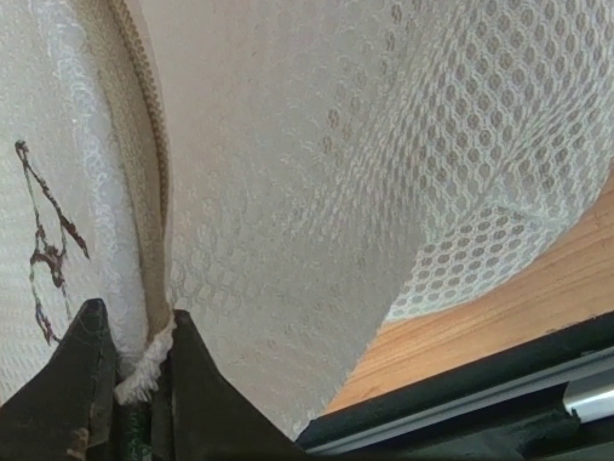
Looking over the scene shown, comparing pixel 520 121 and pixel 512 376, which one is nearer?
pixel 520 121

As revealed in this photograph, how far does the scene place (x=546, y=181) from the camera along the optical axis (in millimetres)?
211

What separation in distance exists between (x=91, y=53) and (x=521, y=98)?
0.11m

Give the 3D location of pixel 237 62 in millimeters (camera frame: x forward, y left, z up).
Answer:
(133, 12, 28)

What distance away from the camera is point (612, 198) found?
0.770 ft

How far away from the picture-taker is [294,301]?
0.511 feet

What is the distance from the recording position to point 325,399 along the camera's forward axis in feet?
0.59

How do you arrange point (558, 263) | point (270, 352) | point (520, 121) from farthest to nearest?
1. point (558, 263)
2. point (520, 121)
3. point (270, 352)

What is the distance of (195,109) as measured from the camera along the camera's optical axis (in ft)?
0.42

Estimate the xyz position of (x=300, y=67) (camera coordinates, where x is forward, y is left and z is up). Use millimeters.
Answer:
(140, 2, 29)

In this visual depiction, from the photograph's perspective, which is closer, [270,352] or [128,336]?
[128,336]

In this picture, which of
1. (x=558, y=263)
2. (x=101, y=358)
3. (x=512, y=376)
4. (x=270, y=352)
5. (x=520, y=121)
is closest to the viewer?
(x=101, y=358)

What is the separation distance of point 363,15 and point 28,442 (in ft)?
0.33

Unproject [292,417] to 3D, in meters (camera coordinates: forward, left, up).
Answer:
(0.169, 0.004, -0.040)

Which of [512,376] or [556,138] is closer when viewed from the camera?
[556,138]

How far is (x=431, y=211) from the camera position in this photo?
18.8cm

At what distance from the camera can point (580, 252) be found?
0.810 ft

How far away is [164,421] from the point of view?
3.54 inches

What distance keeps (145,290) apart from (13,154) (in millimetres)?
65

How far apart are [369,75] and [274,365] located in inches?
2.33

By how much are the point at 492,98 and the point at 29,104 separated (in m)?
0.10

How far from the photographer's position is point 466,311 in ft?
0.89

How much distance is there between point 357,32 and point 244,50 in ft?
0.08
